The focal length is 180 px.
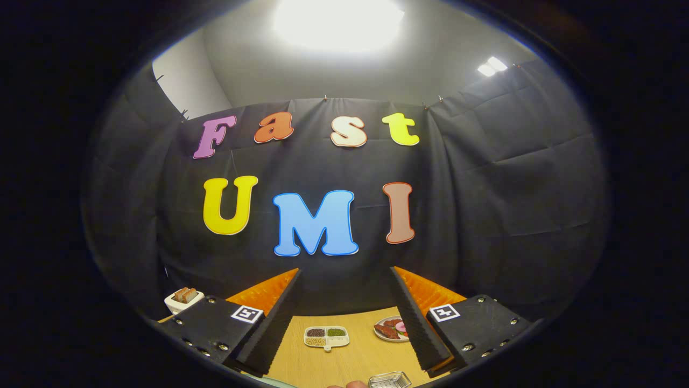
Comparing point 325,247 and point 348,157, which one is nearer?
point 325,247

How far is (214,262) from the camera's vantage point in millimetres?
615

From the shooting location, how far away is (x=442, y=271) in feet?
2.67

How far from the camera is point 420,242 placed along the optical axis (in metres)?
0.84

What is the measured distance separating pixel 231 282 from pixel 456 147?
1540 mm

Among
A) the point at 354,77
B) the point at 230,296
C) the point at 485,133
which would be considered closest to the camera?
the point at 230,296

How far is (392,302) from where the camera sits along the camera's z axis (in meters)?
0.74

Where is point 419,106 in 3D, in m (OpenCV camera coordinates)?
(0.542, -0.833, 1.105)

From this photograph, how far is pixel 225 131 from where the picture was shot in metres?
0.77

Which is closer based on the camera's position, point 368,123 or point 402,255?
point 402,255

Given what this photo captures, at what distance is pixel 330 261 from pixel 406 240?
38.4 cm

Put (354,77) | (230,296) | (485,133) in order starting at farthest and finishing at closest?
(354,77) > (485,133) > (230,296)

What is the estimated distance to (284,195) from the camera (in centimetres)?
75.2

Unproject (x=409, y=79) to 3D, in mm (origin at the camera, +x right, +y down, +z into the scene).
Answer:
(484, -1115, 1025)

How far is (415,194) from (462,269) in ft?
1.89

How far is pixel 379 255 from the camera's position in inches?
30.62

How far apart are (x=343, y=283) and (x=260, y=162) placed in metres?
0.76

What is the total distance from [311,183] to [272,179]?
19.3 cm

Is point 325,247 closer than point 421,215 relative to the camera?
Yes

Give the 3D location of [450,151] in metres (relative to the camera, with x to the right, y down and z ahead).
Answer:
(0.663, -0.374, 0.978)

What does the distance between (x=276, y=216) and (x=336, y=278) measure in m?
0.41

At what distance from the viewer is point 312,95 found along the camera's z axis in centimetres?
121.3

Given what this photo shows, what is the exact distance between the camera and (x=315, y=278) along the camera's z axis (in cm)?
70.3
